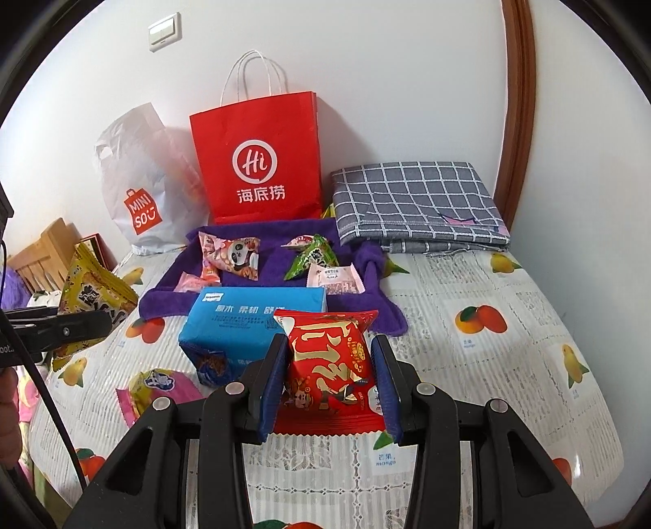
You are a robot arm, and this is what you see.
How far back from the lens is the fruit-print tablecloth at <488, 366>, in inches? Approximately 9.3 inches.
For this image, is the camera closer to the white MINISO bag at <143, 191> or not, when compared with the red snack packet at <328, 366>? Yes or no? No.
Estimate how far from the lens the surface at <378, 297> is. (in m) Approximately 0.292 meters.
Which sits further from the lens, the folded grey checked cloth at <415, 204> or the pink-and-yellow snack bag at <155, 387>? The folded grey checked cloth.
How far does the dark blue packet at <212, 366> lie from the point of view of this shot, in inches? Approximately 8.7 inches.
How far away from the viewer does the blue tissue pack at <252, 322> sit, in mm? Approximately 237 millimeters.
